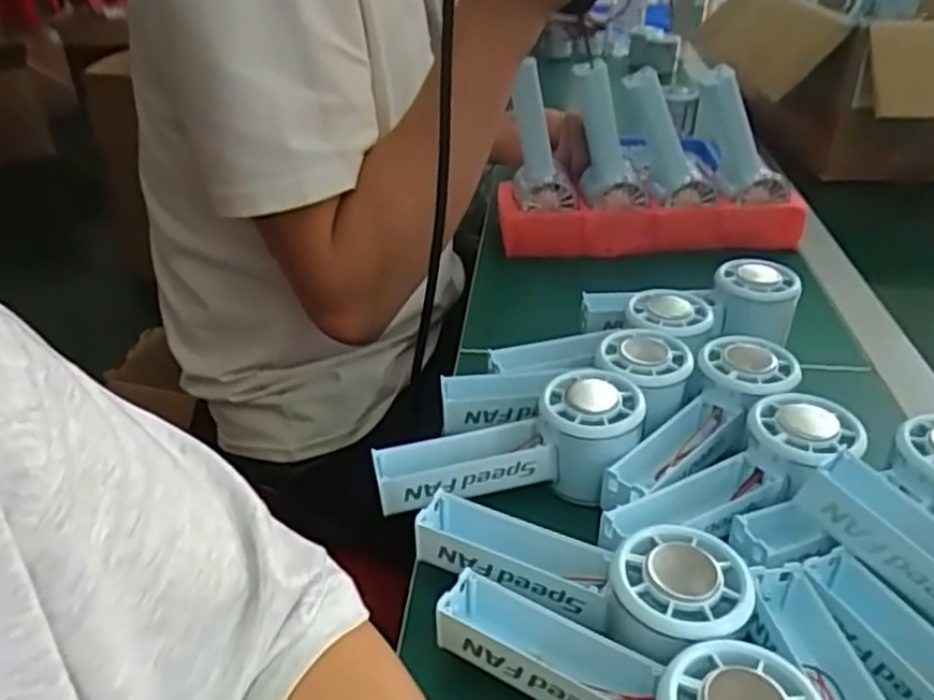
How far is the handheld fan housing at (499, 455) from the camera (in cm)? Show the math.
Opposite edges: (372, 453), (641, 439)
Physical size ≈ 15.0 cm
Apparent size = √((641 − 372)² + (453 − 439)²) = 269 px
Focal length ≈ 750 px
Depth = focal length × physical size / apparent size = 750 × 15.0 / 269 = 41.8 cm
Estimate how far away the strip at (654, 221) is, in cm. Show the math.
Opposite edges: (499, 219), (803, 230)
Physical size ≈ 29.3 cm
Apparent size = √((803 − 499)² + (230 − 219)²) = 304 px
Depth = focal length × physical size / apparent size = 750 × 29.3 / 304 = 72.3 cm
